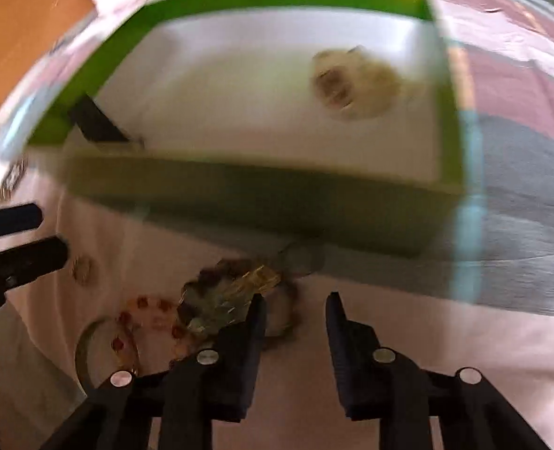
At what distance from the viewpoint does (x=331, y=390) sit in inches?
4.89

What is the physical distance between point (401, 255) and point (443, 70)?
0.10 metres

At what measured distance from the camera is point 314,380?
5.03 inches

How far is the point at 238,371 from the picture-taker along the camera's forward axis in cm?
7.4

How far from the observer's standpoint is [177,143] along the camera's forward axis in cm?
20.6

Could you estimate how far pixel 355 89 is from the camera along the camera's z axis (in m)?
0.16

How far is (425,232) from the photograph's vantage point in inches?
4.47

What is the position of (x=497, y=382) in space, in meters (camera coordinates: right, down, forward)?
(0.118, 0.086, 0.105)

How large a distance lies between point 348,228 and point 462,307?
0.08 meters

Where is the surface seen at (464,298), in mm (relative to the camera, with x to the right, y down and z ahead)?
(101, 40, 129)

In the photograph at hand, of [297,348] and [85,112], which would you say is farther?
[85,112]

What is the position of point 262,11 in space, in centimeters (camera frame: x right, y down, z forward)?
(-1.6, -19.7, 21.5)

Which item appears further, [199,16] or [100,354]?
[199,16]

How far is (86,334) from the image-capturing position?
0.16 m

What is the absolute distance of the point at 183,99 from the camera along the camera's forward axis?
0.23 meters

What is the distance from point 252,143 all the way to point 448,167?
0.13 metres

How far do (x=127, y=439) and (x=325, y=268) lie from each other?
0.12 meters

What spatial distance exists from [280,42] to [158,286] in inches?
9.40

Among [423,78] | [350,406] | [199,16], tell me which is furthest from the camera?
[199,16]

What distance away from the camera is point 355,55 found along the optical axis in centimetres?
17.9

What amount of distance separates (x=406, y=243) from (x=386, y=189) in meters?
0.05

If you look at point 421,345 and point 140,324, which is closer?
point 421,345

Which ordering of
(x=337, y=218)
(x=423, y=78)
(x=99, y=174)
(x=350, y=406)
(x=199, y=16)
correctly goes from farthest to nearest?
1. (x=199, y=16)
2. (x=423, y=78)
3. (x=99, y=174)
4. (x=337, y=218)
5. (x=350, y=406)
